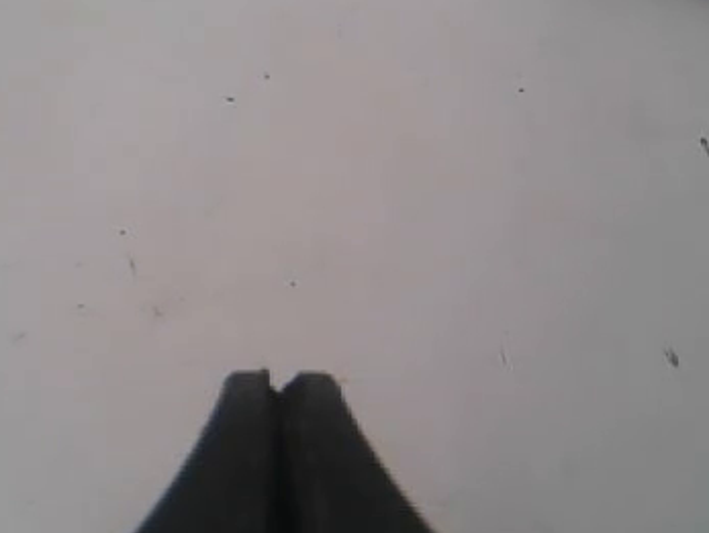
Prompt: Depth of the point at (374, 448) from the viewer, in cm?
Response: 24.3 cm

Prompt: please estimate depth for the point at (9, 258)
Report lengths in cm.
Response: 27.3 cm

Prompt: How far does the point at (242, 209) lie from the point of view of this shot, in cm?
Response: 28.7 cm

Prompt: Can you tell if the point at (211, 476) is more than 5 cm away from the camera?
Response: Yes

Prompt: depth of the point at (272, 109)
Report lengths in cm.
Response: 31.4 cm

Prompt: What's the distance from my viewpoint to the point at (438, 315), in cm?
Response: 26.8 cm

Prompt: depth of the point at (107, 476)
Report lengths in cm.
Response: 23.5 cm

